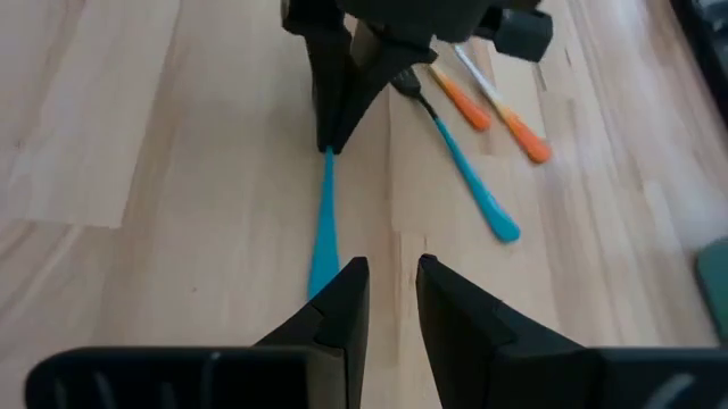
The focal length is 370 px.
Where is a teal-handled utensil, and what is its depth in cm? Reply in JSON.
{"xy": [405, 83], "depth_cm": 25.9}
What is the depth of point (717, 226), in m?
0.323
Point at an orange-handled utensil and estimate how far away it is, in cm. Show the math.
Position in the image: (476, 115)
Opposite edges: (429, 69), (487, 127)
Span in the image = sqrt((487 - 429)^2 + (127 - 69)^2) = 82 px
Actual span ≈ 6.1 cm
Depth = focal length * actual span / span in the image = 370 * 6.1 / 82 = 27.5 cm
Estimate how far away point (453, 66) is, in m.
0.286
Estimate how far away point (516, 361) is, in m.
0.056
